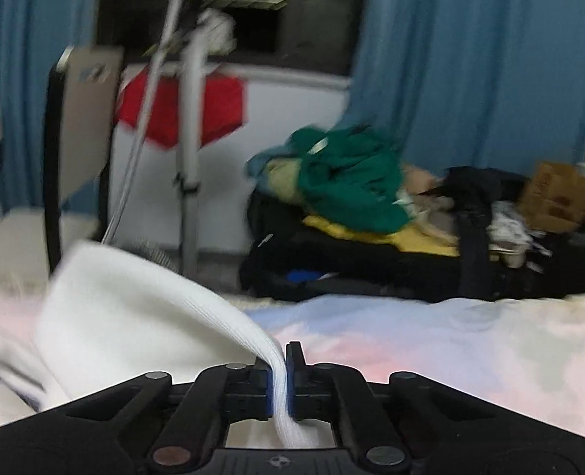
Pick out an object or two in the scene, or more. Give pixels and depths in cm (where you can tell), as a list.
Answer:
- metal stand (189, 116): 85.5 cm
- pastel bedcover (448, 351): 36.0 cm
- chair (81, 132): 77.6 cm
- white garment (139, 312)

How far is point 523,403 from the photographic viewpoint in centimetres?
32.2

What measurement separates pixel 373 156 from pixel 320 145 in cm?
18.1

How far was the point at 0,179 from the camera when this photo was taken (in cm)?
135.1

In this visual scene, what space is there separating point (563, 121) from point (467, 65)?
634 mm

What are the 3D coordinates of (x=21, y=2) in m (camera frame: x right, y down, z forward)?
(-1.171, -1.068, 1.024)

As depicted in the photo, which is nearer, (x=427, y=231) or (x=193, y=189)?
(x=193, y=189)

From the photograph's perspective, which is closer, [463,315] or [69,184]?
[463,315]

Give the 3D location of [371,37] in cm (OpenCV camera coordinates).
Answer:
(30.0, -76.0, 122.5)

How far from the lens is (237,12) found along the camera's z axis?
144.1 centimetres

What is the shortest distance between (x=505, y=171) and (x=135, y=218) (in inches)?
66.98

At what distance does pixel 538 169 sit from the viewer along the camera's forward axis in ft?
4.438

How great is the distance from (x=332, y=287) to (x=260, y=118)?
78.6 cm

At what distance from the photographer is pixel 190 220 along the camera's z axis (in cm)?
95.0

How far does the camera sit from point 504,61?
1265mm

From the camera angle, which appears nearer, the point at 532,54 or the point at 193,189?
the point at 193,189

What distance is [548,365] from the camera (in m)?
0.373

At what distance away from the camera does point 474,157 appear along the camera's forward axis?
149.3cm
